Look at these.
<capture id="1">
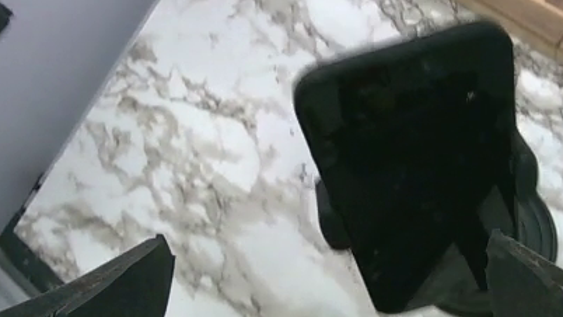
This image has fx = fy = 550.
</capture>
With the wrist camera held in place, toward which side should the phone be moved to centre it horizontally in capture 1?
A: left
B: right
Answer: A
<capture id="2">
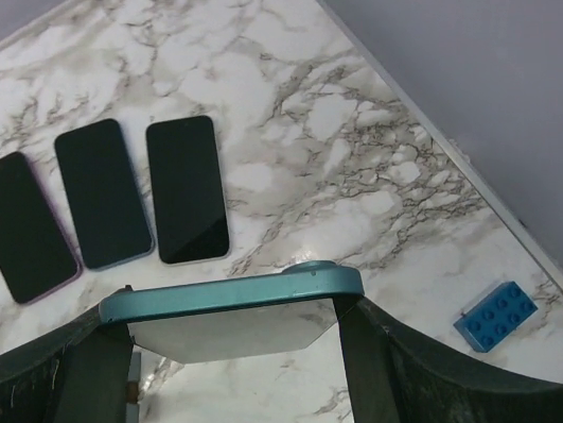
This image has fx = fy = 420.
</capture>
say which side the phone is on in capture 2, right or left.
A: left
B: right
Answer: A
